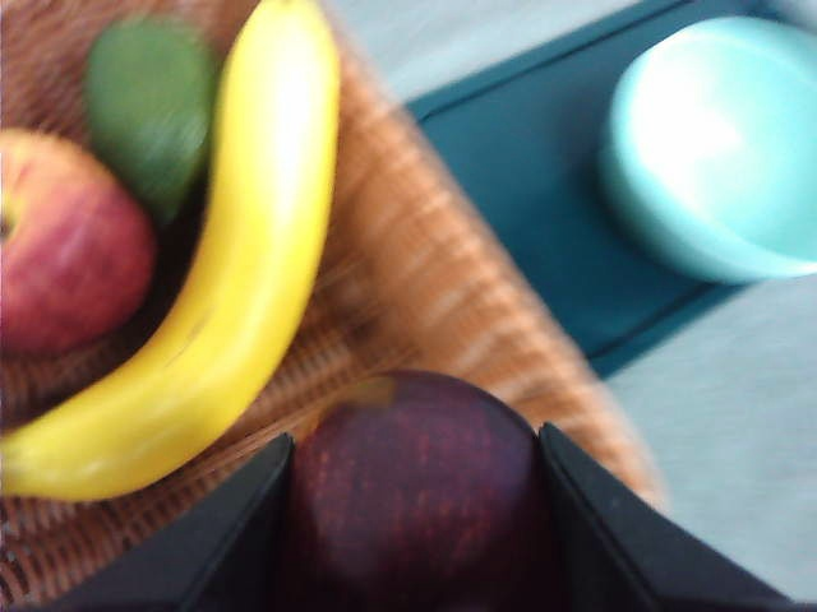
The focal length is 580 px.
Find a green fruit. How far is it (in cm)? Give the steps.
Location: (151, 110)
Edge pixels: (86, 112), (211, 125)
Size in the image = √((211 - 86)² + (125 - 112)²) = 126 px
Physical size ≈ 4.5 cm
Distance = focal length · physical size / size in the image = 580 · 4.5 / 126 = 20.7 cm
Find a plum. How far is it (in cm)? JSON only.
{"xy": [414, 496], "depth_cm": 8.9}
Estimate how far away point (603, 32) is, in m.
0.328
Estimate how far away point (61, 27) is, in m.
0.222
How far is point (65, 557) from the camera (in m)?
0.186
